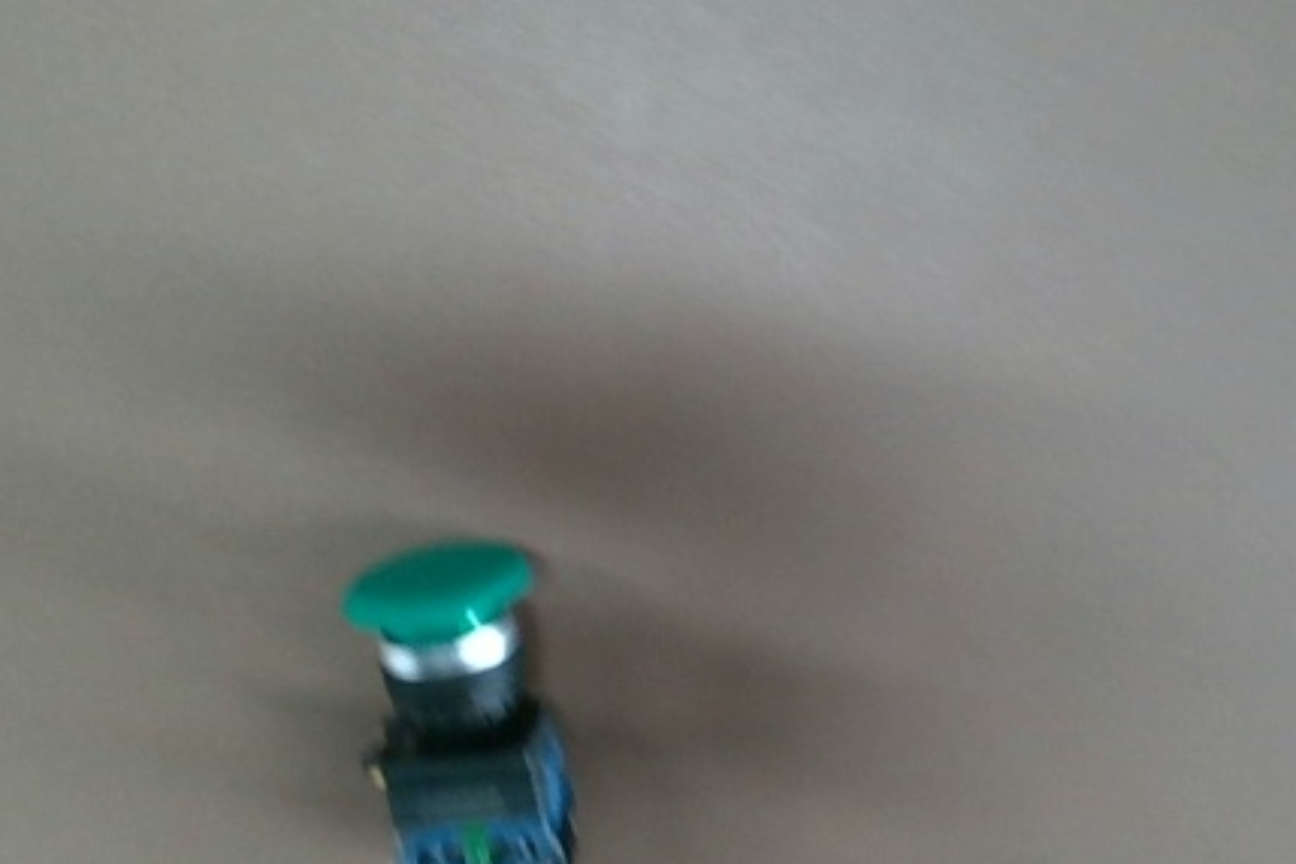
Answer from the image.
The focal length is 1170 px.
object length the green button at (424,593):
3.8cm.
the green button at (424,593) range from camera:
23.3cm.
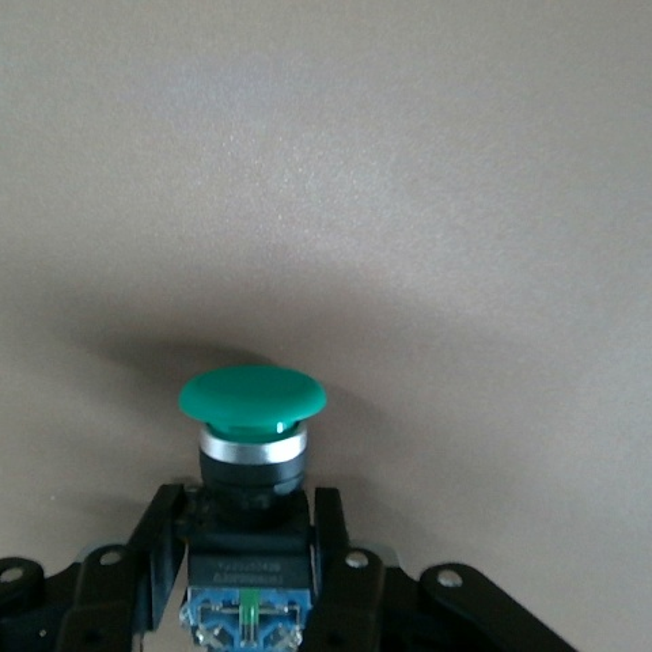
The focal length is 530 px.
the green button at (247,404) range from camera:
13.2cm.
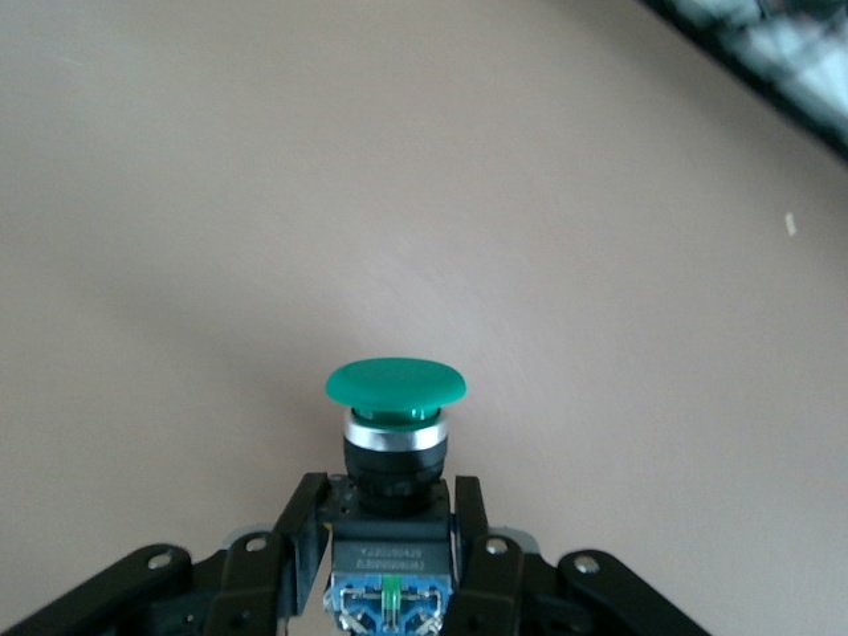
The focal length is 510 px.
the green button at (387,390) range from camera:
13.6cm.
